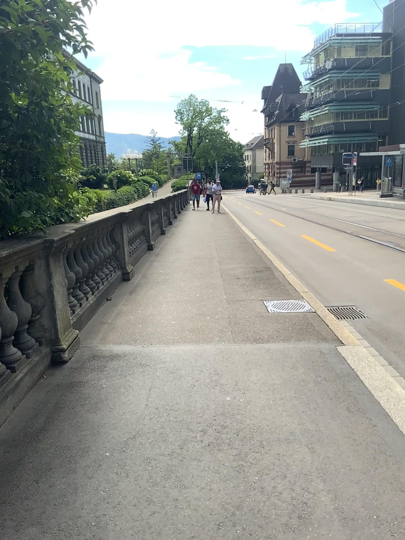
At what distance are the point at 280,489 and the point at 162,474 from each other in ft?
1.94

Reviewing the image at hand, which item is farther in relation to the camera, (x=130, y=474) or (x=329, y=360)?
(x=329, y=360)

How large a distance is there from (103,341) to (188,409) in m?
1.52

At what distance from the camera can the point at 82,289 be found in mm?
4734

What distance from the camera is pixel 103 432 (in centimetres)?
268

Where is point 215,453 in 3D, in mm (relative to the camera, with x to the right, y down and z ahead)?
(74, 1036, 2453)

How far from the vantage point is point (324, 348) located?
396cm

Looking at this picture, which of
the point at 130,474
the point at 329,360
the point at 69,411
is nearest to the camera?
the point at 130,474

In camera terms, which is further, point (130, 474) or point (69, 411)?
point (69, 411)

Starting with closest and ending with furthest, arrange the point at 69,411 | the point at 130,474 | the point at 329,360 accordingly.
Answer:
1. the point at 130,474
2. the point at 69,411
3. the point at 329,360

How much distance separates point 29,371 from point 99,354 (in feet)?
2.43

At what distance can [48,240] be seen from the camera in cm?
346

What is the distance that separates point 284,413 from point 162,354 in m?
1.34

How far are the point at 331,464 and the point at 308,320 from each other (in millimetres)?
2524

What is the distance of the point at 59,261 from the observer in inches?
145

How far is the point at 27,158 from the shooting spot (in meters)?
3.47

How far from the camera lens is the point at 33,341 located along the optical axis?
3432 millimetres

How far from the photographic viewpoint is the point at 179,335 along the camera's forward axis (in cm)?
434

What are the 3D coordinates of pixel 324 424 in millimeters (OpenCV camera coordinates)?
(756, 982, 2754)

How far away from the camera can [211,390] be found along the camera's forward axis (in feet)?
10.6

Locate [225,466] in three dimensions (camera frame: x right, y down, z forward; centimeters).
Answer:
(13, 106, 234)

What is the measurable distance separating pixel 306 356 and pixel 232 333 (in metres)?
0.87
